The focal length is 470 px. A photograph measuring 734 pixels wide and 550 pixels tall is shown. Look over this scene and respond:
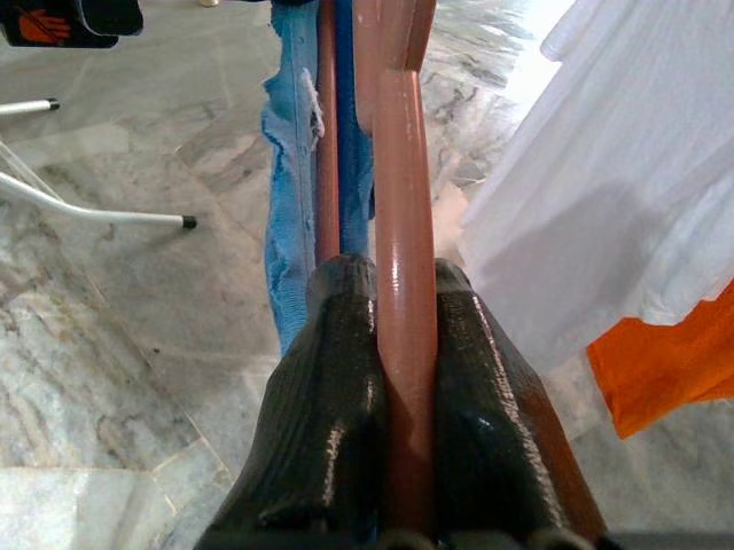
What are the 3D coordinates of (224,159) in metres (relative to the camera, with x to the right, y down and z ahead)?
(-0.359, -0.274, 1.149)

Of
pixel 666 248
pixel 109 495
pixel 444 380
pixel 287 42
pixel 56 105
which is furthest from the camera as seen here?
pixel 56 105

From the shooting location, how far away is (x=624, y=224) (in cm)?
60.2

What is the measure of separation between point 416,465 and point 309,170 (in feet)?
0.295

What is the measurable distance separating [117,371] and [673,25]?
97.1 centimetres

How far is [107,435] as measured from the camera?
0.761m

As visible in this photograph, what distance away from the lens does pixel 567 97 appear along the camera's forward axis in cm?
71.4

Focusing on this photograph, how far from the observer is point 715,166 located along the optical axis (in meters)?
0.490

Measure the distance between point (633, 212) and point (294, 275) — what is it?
594 mm

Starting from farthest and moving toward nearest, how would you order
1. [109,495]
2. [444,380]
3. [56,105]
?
[56,105], [109,495], [444,380]

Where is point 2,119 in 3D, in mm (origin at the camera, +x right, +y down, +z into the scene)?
(-911, -375, 1151)

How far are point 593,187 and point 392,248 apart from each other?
0.672m

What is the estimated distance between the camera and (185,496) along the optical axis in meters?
0.723

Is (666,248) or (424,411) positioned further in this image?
(666,248)

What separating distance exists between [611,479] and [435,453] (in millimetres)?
932

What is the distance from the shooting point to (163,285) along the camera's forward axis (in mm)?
928

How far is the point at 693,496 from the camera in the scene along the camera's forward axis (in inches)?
32.32

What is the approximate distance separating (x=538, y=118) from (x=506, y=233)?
20.1 centimetres

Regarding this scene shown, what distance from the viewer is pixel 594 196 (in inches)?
25.61

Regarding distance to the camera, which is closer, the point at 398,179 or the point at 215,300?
the point at 398,179

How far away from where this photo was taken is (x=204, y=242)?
998 millimetres

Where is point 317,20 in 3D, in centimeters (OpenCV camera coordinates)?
(-1.7, -8.2, 15.2)

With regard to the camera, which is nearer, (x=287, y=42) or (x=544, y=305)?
(x=287, y=42)
